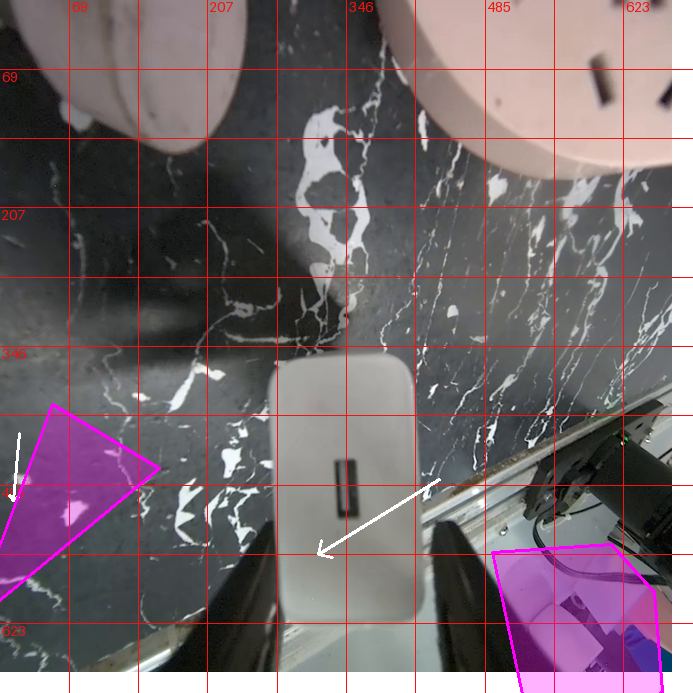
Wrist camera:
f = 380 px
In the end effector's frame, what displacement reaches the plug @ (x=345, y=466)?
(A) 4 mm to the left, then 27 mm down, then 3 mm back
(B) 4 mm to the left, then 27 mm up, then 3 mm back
B
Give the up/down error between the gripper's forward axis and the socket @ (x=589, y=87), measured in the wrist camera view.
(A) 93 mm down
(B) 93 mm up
B
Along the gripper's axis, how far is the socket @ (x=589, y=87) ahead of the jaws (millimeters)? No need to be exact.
11 mm.
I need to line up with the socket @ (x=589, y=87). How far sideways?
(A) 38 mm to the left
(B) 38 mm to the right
B
